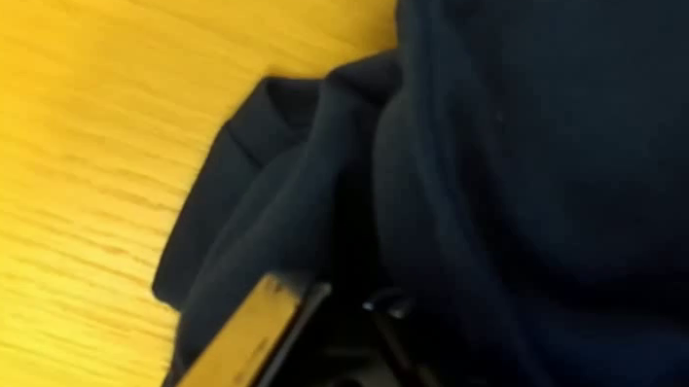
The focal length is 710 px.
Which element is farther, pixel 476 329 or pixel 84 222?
pixel 84 222

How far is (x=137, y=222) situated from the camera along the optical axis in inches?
7.88

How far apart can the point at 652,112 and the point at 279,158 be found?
0.09 m

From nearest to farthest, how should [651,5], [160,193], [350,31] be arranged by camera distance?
[651,5], [350,31], [160,193]

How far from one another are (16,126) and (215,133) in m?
0.05

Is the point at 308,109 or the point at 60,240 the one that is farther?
the point at 60,240

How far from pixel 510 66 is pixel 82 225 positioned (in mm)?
128

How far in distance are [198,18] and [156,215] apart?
0.178 ft

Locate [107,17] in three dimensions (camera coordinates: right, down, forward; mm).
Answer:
(-57, -43, 183)

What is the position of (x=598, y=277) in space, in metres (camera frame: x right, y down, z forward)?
(0.047, 0.016, 0.128)

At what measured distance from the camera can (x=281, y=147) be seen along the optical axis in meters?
0.18

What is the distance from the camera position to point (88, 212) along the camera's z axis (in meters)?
0.20

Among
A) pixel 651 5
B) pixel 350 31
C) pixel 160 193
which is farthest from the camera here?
pixel 160 193

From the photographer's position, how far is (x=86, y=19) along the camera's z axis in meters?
0.18

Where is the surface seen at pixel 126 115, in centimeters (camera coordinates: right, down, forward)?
(-5.5, -2.0, 19.0)

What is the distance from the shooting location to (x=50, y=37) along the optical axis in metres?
0.19

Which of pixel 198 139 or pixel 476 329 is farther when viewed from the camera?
pixel 198 139

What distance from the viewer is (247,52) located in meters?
0.18

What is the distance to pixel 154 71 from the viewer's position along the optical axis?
186 millimetres

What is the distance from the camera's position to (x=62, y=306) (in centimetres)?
21.2

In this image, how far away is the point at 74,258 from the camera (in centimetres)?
20.6

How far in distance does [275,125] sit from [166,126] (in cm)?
3.1
